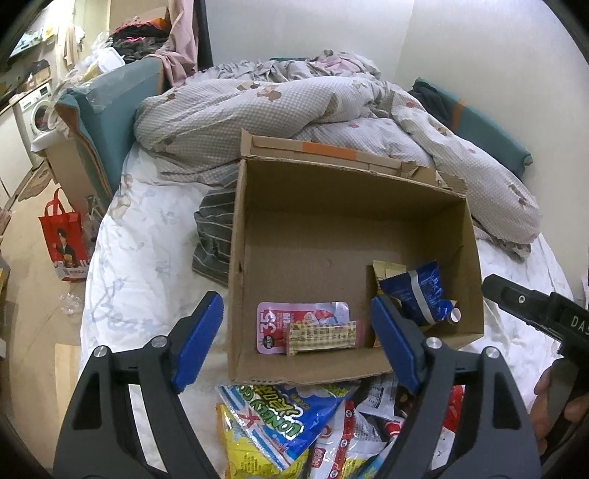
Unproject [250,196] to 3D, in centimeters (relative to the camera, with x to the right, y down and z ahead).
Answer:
(-5.1, -4.5, 24.7)

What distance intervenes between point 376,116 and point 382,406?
0.712 m

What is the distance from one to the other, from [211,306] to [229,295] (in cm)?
5.3

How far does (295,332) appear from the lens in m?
0.228

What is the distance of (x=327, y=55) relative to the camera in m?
1.073

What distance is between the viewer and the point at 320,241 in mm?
286

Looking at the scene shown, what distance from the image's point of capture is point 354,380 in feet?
0.596

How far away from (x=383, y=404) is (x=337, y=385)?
57mm

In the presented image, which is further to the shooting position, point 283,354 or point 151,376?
point 283,354

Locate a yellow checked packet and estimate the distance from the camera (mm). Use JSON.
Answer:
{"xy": [322, 337], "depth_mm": 230}

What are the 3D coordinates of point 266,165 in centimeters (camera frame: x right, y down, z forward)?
(-2.6, -6.4, 19.5)

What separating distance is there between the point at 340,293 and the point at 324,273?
0.032m

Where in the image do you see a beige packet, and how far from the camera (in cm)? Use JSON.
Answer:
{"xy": [384, 271], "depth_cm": 27.9}

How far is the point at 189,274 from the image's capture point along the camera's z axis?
0.890 feet

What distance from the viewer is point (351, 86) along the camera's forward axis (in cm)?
42.8

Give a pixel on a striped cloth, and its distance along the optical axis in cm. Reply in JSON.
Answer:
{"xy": [213, 235], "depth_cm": 26.4}

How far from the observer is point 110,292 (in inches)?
8.90

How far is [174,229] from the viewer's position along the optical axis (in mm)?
312

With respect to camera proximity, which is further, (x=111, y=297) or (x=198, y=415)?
(x=111, y=297)

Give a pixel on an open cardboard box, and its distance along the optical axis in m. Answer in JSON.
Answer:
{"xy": [295, 370], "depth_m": 0.167}

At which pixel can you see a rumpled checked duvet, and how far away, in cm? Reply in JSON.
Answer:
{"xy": [295, 106], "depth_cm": 36.9}

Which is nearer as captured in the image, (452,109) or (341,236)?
(341,236)

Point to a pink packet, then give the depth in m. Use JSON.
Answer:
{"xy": [301, 320], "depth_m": 0.246}
